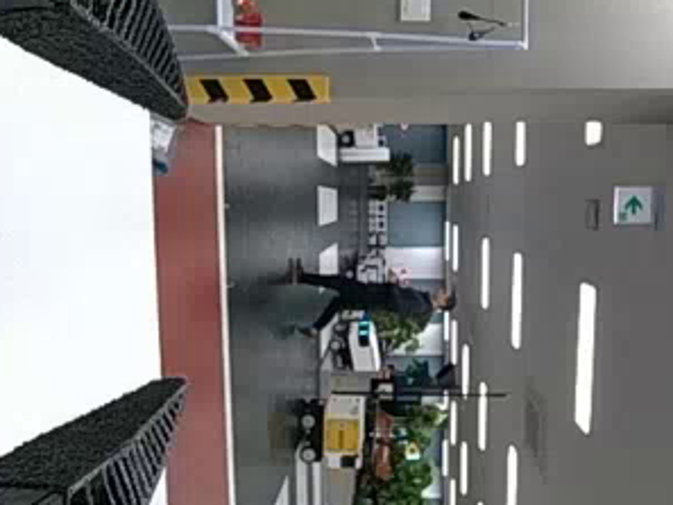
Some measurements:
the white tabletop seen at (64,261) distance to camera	0.5 metres
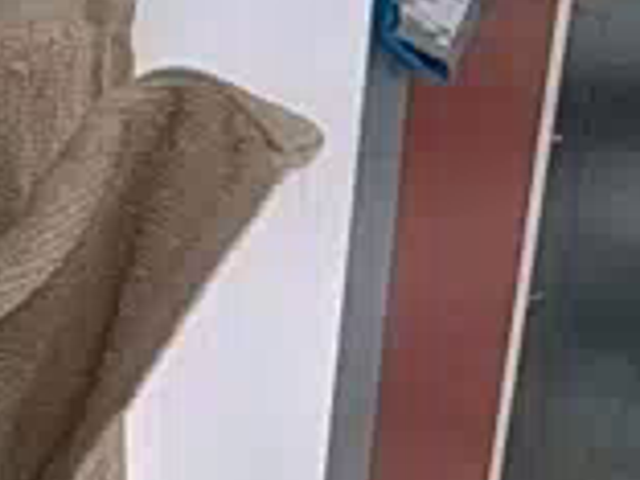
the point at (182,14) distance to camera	0.3 metres
